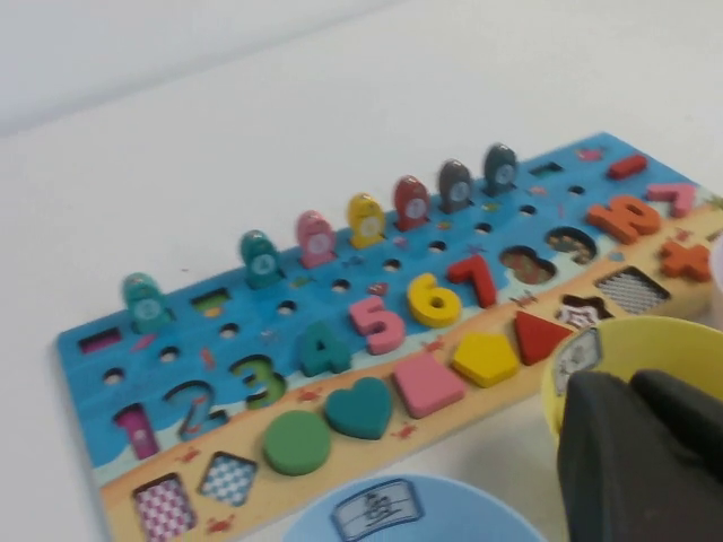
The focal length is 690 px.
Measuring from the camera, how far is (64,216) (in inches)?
20.72

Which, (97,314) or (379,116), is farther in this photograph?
(379,116)

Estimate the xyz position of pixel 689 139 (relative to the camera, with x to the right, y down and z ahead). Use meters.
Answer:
(0.250, -0.106, 0.532)

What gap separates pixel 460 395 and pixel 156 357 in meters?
0.176

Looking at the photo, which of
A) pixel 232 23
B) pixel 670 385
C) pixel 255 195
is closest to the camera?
pixel 670 385

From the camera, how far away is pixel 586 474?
0.101 metres

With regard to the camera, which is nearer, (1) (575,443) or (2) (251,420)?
(1) (575,443)

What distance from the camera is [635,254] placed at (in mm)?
432

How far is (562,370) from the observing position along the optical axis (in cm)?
32.3

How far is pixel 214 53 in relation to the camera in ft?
2.376

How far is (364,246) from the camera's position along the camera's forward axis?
0.464 m

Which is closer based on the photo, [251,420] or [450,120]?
[251,420]

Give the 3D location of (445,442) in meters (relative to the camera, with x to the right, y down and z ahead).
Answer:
(0.041, 0.082, 0.345)

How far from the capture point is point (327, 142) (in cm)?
58.0

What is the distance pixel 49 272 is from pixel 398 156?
0.890 feet

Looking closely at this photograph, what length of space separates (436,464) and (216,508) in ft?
0.348

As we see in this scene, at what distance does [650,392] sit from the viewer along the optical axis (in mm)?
105

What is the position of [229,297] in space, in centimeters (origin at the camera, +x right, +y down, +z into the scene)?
(-8.5, 1.3, 43.6)

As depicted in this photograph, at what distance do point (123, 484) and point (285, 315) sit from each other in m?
0.132

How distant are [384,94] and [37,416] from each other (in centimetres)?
41.4

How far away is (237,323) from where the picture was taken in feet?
1.363

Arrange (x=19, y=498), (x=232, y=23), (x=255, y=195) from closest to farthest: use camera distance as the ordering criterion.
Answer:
(x=19, y=498) < (x=255, y=195) < (x=232, y=23)

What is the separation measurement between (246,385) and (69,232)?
22.0 cm
